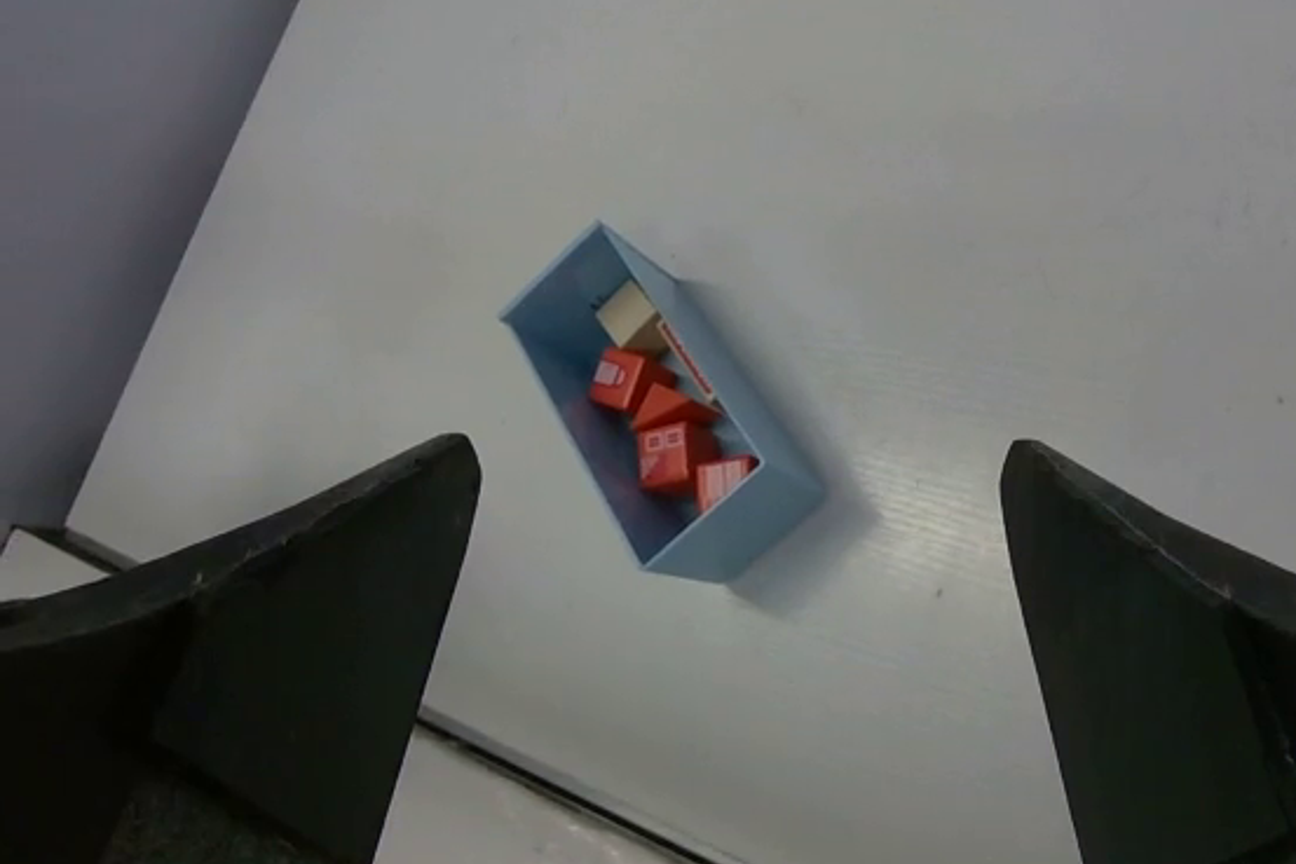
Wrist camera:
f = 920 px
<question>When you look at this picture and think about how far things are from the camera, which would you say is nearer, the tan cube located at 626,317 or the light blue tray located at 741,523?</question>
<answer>The light blue tray</answer>
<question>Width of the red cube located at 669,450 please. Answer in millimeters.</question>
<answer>36 mm</answer>
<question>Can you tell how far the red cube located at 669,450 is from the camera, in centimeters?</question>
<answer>45.0 cm</answer>
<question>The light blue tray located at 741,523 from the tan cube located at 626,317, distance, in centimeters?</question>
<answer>13.9 cm</answer>
